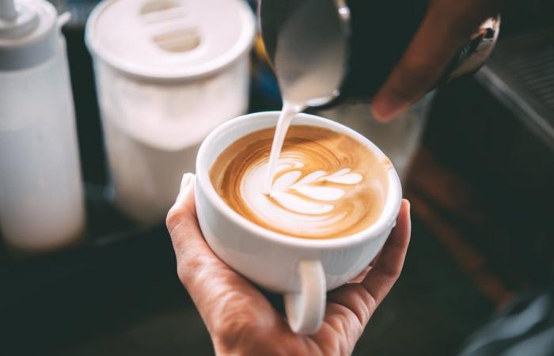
the white coffee cup breadth (meters) = 0.096
physical length of the coffee (meters) = 0.095
the cup rim span (meters) = 0.103
